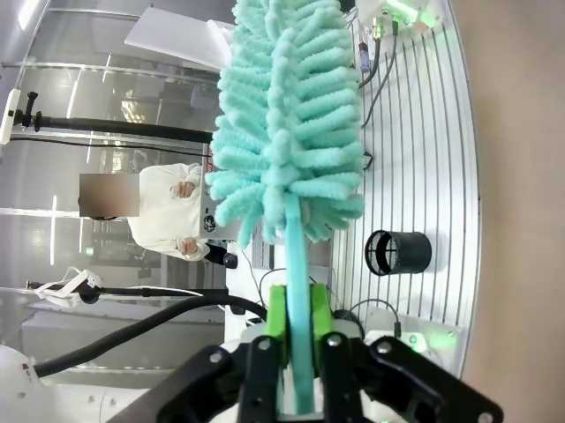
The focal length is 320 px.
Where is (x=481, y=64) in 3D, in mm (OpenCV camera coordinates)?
(248, -192, 311)

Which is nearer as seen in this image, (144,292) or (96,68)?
(144,292)

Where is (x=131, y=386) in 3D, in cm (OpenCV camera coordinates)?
(-114.5, 126.8, 196.7)

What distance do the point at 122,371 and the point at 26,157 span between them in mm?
1778

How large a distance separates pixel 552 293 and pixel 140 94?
9.588 ft

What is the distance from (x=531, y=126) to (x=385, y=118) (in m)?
0.430

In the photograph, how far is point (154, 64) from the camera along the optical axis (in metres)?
2.527

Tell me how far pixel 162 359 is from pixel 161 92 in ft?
7.338

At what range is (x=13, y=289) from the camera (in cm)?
169.7

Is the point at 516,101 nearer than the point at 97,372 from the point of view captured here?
Yes

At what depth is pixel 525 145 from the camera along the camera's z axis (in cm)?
26.6

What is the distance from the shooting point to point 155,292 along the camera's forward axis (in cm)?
111.1

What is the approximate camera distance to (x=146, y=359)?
2051mm

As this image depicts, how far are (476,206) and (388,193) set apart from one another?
0.217 metres

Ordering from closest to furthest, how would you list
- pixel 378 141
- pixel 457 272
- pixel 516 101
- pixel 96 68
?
pixel 516 101 → pixel 457 272 → pixel 378 141 → pixel 96 68

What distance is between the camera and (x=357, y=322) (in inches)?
27.19

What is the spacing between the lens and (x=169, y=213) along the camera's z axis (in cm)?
144.9

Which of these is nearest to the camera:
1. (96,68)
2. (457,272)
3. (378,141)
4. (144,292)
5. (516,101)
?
(516,101)

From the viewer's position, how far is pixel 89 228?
206.9 cm

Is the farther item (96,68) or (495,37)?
(96,68)

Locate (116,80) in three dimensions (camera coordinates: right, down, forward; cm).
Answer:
(-145.3, -120.1, 233.5)

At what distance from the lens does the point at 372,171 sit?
2.300 ft

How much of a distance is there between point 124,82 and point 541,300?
2984 millimetres
